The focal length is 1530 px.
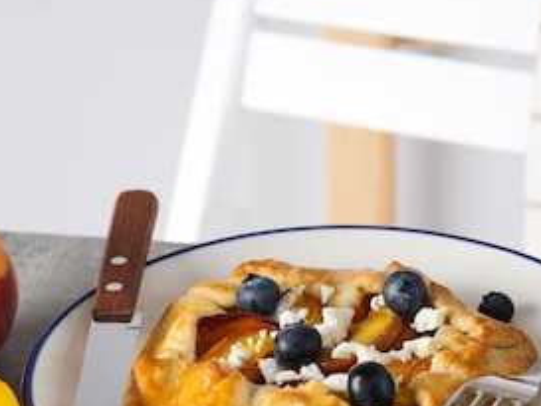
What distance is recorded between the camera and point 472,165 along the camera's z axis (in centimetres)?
220

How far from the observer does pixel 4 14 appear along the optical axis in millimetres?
2204

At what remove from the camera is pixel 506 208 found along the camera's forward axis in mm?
2215

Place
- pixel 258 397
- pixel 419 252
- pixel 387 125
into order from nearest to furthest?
1. pixel 258 397
2. pixel 419 252
3. pixel 387 125

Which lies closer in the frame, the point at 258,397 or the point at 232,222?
the point at 258,397

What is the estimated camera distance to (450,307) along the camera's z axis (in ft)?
2.88

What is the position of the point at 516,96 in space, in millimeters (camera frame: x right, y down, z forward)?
(214, -93, 1328)

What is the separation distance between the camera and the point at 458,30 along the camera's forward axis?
1319 millimetres

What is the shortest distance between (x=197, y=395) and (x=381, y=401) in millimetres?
95

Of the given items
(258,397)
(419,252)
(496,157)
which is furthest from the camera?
(496,157)

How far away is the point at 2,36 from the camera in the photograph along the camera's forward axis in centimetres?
222

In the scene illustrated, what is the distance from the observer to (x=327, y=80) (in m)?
1.39

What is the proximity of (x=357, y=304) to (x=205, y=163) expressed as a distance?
52cm

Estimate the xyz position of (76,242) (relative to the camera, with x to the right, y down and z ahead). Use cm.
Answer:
(-14, 3, 110)

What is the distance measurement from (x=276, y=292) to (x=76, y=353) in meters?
0.12

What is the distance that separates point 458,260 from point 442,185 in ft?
4.10

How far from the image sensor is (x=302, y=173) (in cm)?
225

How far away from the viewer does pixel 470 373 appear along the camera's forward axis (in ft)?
2.66

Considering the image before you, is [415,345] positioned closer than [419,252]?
Yes

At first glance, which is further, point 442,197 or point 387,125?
point 442,197

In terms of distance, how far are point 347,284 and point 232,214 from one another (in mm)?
538

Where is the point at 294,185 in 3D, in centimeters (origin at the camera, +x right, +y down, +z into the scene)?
(4, -3, 225)

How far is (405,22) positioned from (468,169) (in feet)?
2.89
